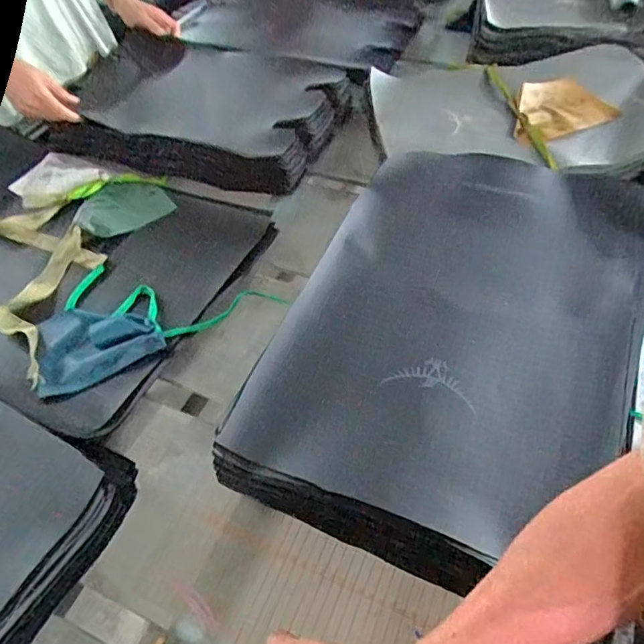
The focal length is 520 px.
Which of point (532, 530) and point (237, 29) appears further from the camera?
point (237, 29)

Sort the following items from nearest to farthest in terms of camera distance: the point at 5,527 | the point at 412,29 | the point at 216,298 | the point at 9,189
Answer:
1. the point at 5,527
2. the point at 216,298
3. the point at 9,189
4. the point at 412,29

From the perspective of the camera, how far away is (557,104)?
86.8 cm

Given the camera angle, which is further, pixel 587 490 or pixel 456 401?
pixel 456 401

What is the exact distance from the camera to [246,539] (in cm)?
50.4

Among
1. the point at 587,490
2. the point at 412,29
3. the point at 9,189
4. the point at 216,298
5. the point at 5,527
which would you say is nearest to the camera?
the point at 587,490

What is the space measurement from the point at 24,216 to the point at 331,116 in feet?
1.764

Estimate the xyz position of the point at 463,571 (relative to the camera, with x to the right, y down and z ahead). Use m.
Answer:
(0.110, 0.193, 0.404)

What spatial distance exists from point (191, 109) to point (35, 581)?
77.4 cm

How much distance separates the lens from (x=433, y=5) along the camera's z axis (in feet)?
4.032

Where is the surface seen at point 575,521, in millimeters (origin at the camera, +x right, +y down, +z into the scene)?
(154, 121, 317)

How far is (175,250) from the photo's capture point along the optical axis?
2.507 feet

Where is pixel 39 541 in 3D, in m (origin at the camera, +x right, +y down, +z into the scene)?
(-0.251, 0.195, 0.465)

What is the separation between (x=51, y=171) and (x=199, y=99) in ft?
0.934

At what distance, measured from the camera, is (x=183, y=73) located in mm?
994

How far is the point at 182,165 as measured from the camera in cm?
87.1

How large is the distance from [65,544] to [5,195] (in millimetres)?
681

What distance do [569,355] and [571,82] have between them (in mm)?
613

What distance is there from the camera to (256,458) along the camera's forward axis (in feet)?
1.485

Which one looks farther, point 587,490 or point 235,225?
point 235,225

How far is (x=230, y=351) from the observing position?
25.79 inches

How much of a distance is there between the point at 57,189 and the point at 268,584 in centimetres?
70.4

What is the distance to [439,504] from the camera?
41.2cm
